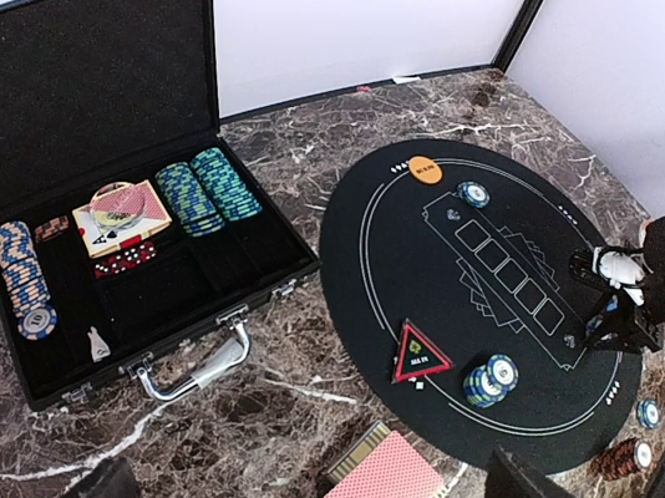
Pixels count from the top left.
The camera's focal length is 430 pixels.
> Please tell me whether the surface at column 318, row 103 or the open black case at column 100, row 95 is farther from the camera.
surface at column 318, row 103
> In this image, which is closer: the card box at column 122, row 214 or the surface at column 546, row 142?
card box at column 122, row 214
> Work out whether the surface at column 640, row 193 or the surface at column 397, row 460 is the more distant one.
surface at column 640, row 193
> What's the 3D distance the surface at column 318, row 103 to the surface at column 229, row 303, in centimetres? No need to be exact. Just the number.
37
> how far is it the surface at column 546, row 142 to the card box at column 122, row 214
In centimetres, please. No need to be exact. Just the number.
72
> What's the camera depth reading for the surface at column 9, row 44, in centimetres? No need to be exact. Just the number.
27
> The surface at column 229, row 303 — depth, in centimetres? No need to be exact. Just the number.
36
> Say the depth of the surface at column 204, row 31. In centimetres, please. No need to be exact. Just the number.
40
